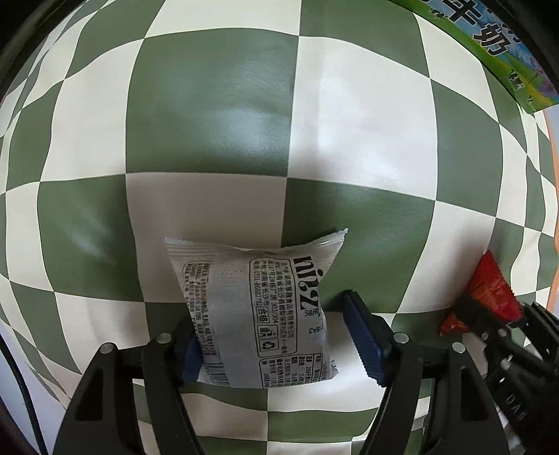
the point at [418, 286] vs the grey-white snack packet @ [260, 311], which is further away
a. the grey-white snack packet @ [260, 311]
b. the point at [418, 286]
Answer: b
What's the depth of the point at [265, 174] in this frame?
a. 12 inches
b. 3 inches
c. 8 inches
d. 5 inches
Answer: b
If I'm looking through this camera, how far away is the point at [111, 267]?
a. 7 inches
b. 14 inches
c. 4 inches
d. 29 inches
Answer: c
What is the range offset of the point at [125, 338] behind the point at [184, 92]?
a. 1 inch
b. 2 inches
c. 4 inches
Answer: a
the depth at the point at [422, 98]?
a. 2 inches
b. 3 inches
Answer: b
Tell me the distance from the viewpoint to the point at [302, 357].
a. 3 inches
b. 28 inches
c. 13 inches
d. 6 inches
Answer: a
